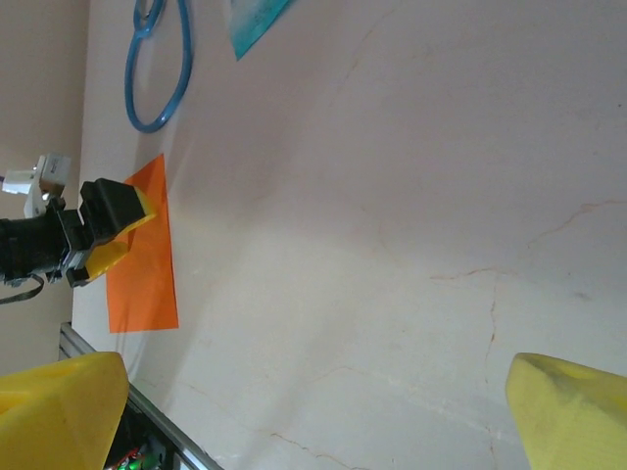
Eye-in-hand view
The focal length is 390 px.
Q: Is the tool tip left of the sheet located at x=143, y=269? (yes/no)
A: No
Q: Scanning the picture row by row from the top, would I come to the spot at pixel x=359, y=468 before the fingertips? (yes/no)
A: No
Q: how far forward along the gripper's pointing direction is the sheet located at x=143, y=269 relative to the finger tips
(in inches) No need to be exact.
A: 13
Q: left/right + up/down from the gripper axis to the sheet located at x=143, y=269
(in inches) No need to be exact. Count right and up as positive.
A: (-8, -7)
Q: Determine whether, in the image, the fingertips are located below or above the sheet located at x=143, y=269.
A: Below
